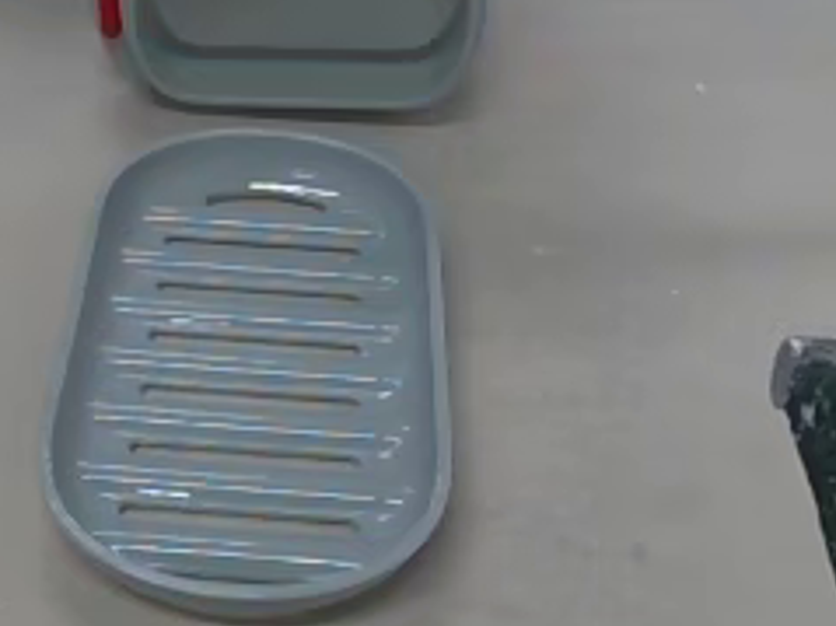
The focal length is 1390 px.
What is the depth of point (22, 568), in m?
0.20
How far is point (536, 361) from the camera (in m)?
0.23
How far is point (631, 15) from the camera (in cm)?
31.5
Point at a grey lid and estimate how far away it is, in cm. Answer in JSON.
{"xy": [250, 456], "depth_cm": 21.1}
